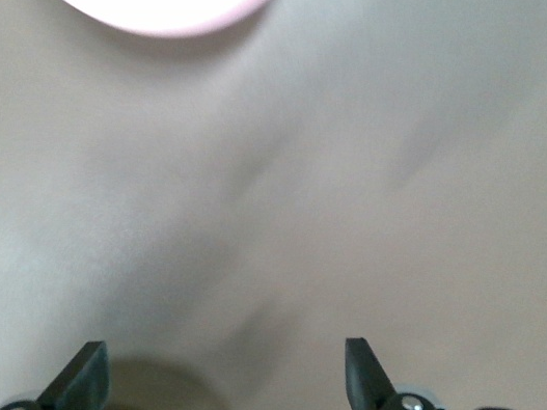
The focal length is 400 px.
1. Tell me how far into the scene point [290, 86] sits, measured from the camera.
22.9 centimeters
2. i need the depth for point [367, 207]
25.3 centimeters
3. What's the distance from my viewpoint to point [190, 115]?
22.7 centimeters
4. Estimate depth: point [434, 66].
23.4 centimeters
